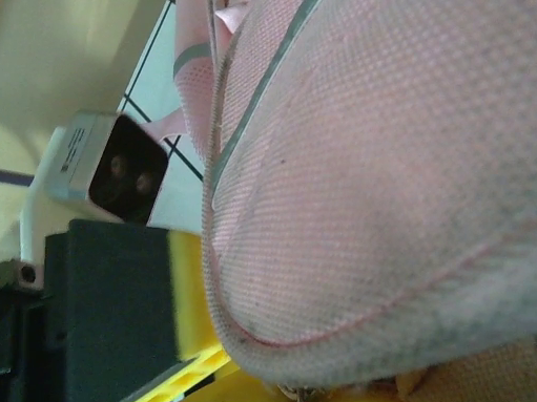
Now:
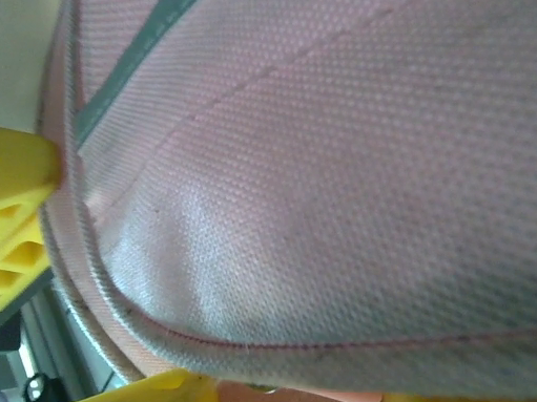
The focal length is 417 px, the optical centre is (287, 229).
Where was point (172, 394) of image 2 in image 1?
on the gripper
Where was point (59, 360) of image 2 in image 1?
hidden
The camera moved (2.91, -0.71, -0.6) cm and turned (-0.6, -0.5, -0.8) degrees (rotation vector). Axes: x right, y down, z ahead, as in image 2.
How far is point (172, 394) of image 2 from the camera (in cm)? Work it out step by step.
Same point in image 1: it moves with the camera, so can't triangulate
Depth by eye ~ 7.5 cm
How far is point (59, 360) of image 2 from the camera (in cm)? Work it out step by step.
Same point in image 1: hidden, so can't triangulate
Depth by eye ~ 42.6 cm
